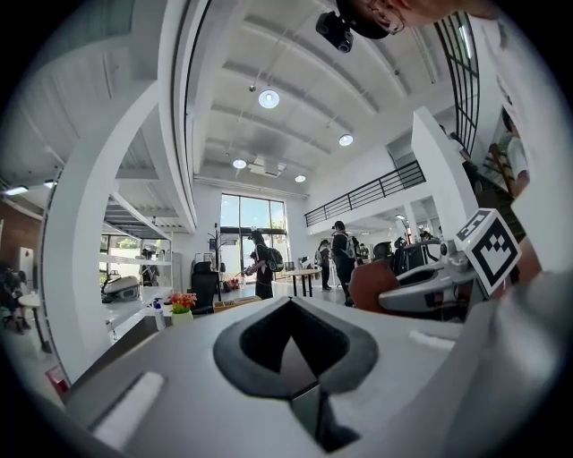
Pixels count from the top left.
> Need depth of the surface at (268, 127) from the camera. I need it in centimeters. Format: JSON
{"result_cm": 380.6}
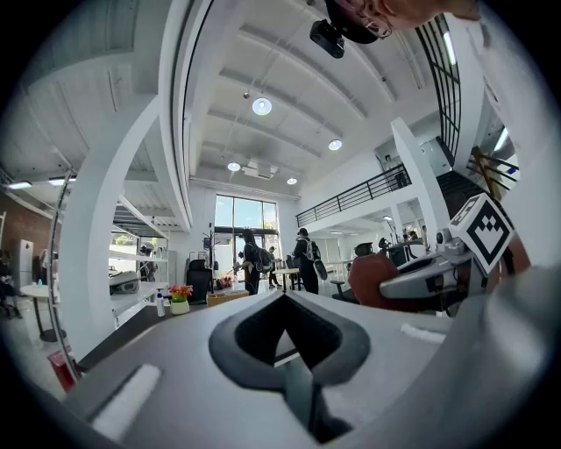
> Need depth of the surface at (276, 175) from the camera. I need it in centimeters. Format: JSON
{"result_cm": 658.8}
